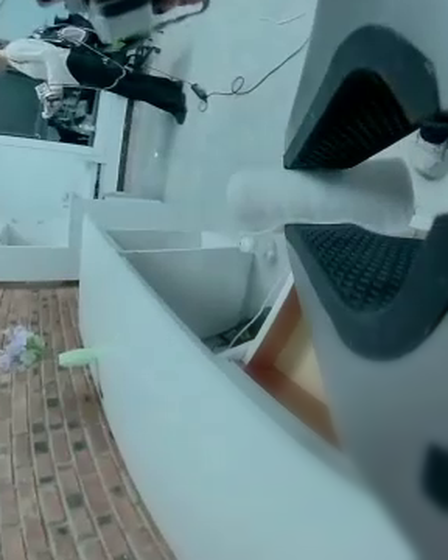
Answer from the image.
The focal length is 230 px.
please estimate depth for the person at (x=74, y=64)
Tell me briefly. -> Maybe 0.85 meters.
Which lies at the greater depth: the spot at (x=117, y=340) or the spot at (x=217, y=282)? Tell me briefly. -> The spot at (x=217, y=282) sits farther back.
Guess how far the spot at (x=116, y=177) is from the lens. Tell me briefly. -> 2.63 meters from the camera.
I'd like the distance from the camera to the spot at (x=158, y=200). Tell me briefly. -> About 2.02 meters from the camera.
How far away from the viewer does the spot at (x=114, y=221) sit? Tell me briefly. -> Looks like 1.56 meters.
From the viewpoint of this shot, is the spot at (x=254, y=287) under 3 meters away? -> yes
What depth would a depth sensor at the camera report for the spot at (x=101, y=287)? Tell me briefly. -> 0.69 meters, roughly.
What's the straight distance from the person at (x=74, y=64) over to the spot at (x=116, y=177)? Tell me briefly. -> That's roughly 1.85 meters.
